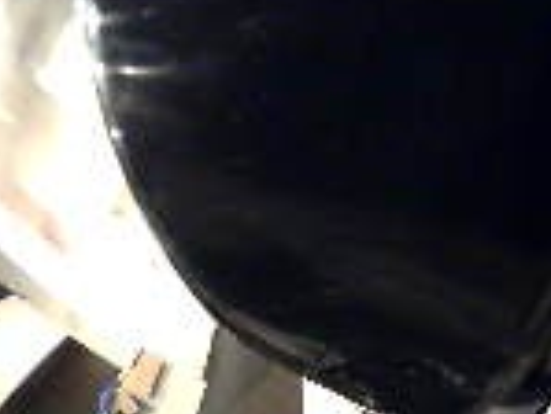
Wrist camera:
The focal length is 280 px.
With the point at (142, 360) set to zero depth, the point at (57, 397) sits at 0.42 m.
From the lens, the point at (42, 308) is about 2.32 m away.
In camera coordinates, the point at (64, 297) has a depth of 2.26 m.
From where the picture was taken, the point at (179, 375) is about 2.28 m away.
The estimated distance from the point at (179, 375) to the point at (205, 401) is 0.38 m.
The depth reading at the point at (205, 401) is 2.09 m.
